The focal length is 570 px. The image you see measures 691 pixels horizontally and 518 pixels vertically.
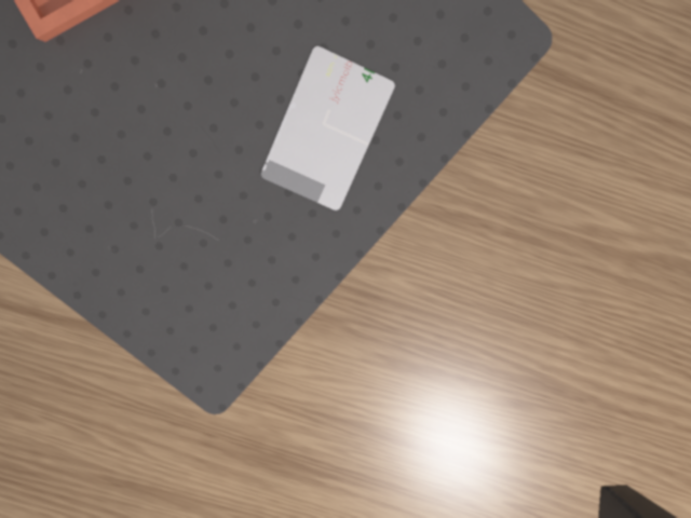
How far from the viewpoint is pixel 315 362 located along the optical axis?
38.4 cm

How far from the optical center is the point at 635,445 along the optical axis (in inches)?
15.97

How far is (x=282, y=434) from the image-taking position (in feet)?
1.29

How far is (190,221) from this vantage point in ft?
1.19

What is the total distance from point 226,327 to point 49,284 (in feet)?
0.38

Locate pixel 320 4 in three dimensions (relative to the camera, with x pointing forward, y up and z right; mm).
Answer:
(340, 151, -15)

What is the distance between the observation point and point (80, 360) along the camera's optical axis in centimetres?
37.7

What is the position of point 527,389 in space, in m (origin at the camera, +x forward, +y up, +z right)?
(0.394, -0.089, 0.124)

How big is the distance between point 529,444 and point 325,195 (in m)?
0.22

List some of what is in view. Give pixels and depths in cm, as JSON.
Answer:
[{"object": "card", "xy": [327, 128], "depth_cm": 35.3}]

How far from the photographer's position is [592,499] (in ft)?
1.35

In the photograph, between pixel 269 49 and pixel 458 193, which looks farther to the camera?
pixel 458 193

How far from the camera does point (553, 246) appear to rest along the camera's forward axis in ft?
1.23

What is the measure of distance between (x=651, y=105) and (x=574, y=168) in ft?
0.20

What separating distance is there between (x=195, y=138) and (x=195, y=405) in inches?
6.98

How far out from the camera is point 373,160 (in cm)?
35.9
